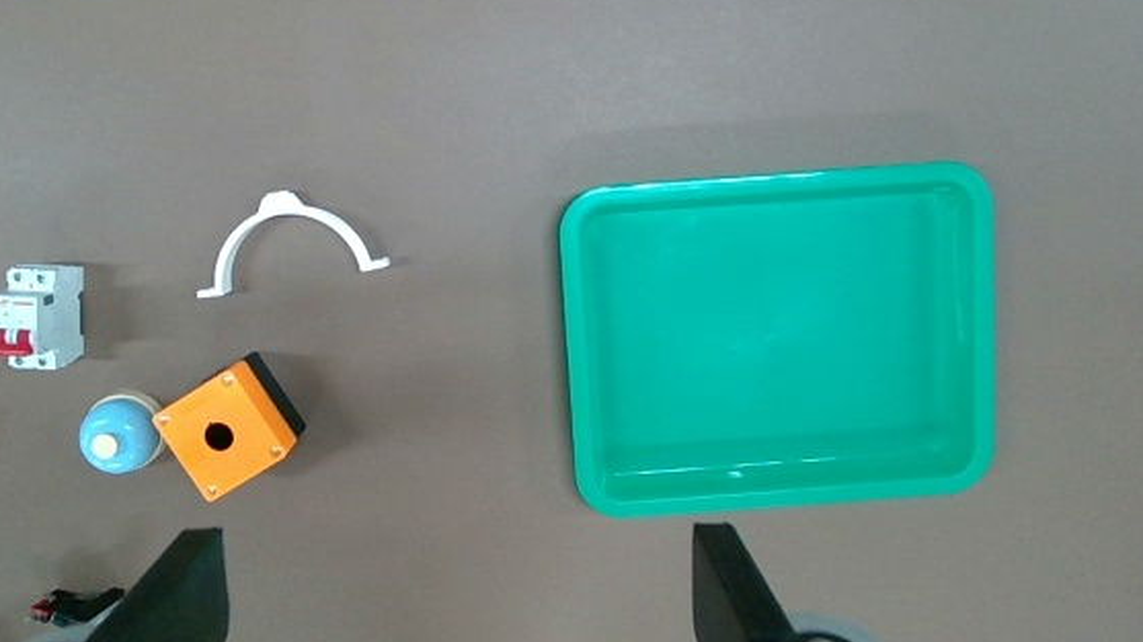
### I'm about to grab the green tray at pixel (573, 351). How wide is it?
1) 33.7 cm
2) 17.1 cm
1

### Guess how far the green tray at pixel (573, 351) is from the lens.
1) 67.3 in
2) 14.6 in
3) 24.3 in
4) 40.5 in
3

